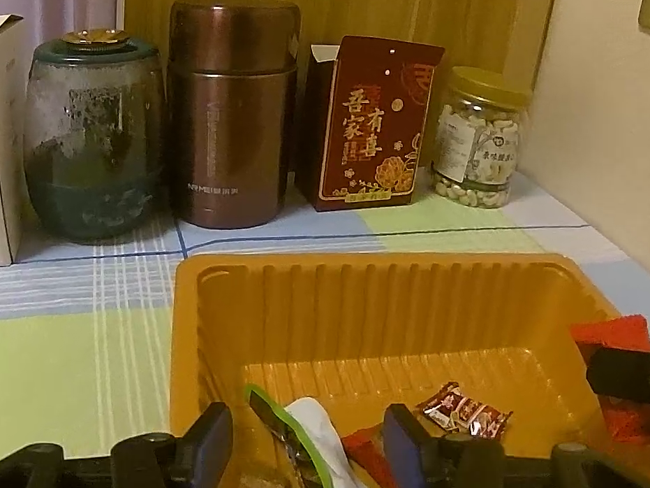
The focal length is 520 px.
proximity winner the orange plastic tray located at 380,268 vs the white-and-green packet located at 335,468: white-and-green packet
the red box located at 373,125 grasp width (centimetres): 11.4
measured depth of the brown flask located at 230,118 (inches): 15.8
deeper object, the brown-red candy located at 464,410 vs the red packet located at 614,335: brown-red candy
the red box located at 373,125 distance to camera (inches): 17.9
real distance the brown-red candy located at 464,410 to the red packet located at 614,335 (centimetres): 11.0
